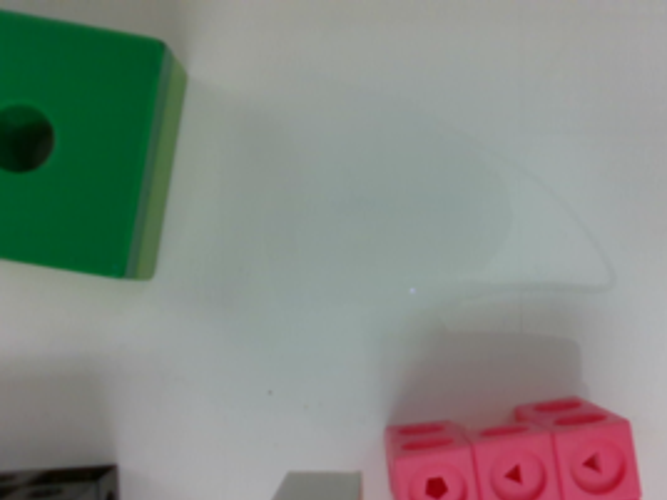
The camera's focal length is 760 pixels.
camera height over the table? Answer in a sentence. It's 0.212 meters up.
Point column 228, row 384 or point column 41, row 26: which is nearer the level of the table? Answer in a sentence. Point column 228, row 384 is lower.
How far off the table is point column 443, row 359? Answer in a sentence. It's 0.000 meters up.
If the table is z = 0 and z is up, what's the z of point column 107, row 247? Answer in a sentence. It's 0.028 meters up.
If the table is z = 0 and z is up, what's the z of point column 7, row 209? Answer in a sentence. Its height is 0.028 meters.
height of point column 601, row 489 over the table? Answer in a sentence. Its height is 0.035 meters.
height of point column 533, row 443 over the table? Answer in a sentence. It's 0.036 meters up.
